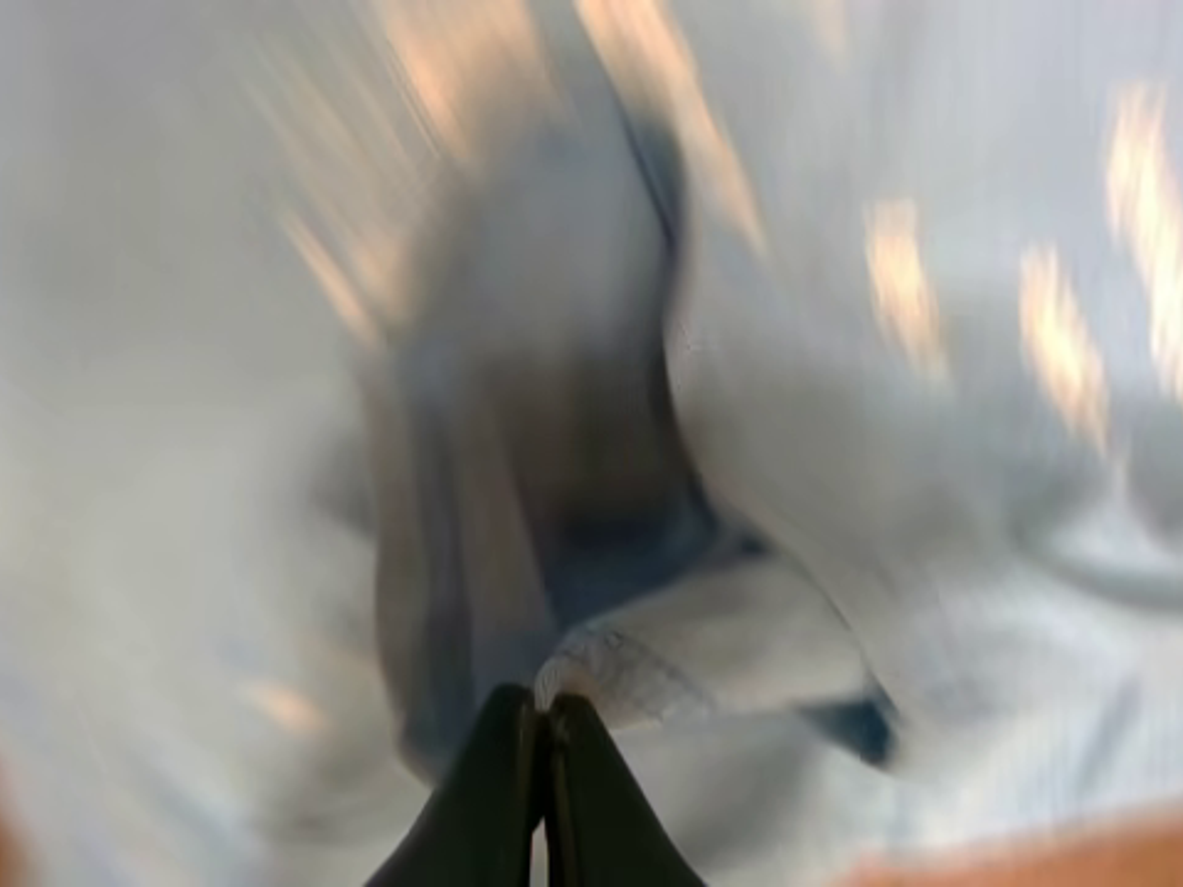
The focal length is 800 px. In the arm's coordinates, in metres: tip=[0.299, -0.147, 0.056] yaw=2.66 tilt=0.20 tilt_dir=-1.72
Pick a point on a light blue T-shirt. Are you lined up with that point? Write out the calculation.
Light blue T-shirt: pixel (915, 494)
Spot straight below the gripper: (566, 530)
Offset right in the image ≈ 0.067 m
Offset up in the image ≈ 0.009 m
Image right, in the arm's axes = (cos(yaw), sin(yaw)) = (cos(2.66), sin(2.66)) = (-0.886, 0.463)
Image up, in the arm's axes = (-sin(yaw), cos(yaw)) = (-0.463, -0.886)
Move = offset right * image right + offset up * image up = 0.067 * (-0.886, 0.463) + 0.009 * (-0.463, -0.886) = (-0.064, 0.023) m
Target = tip + move = (0.299, -0.147) + (-0.064, 0.023) = (0.235, -0.124) m
Length of the move = sqrt((-0.064)^2 + 0.023^2) = 0.068 m
Lined up (within 0.02 m)? 0.068 >= 0.02, so no
